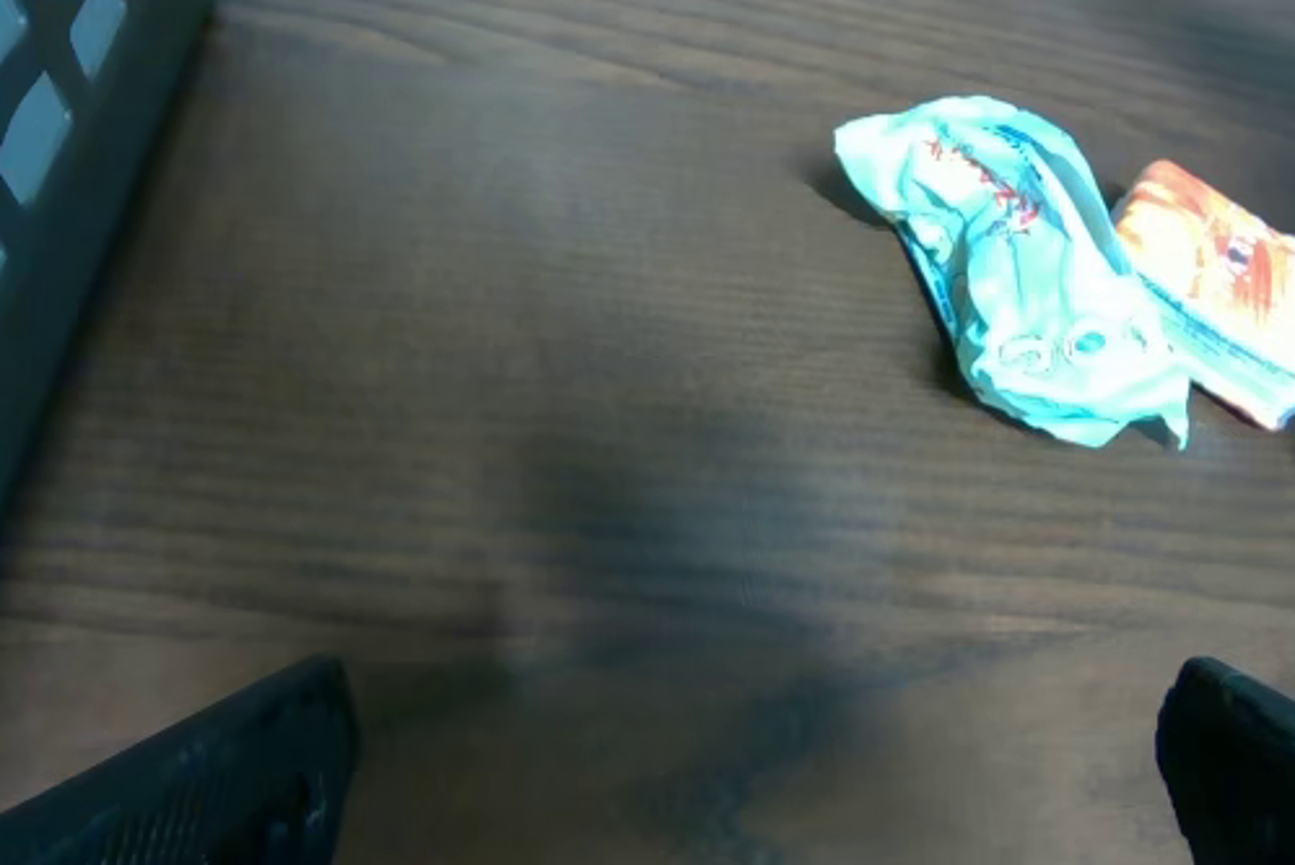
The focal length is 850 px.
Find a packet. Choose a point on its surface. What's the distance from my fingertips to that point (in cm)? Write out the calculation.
Where the fingertips would meet: pixel (739, 708), depth: about 9.5 cm
Packet: pixel (969, 172), depth: about 22.5 cm
Forward = object depth - fingertip depth = 22.5 - 9.5 = 13.0 cm
Right of the fingertips: about 6.0 cm
Down from the fingertips: about -9.7 cm
Distance = sqrt(forward^2 + right^2 + down^2) = sqrt(13.0^2 + 6.0^2 + (-9.7)^2) = 17.3 cm
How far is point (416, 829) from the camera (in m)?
0.158
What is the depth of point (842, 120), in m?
0.278
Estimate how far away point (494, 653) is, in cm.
17.6
